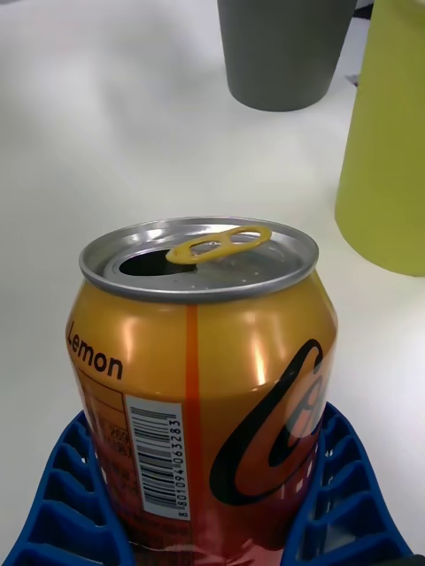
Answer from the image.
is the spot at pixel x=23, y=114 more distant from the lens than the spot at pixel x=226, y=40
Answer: yep
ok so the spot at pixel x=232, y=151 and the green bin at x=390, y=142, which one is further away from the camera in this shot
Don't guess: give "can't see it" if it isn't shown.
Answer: spot at pixel x=232, y=151
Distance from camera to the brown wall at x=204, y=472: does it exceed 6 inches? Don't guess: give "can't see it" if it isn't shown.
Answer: can't see it
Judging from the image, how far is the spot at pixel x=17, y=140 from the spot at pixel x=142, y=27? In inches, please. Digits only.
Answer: 14.8
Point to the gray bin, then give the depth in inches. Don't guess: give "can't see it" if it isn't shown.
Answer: x=284, y=49, 17.1 inches
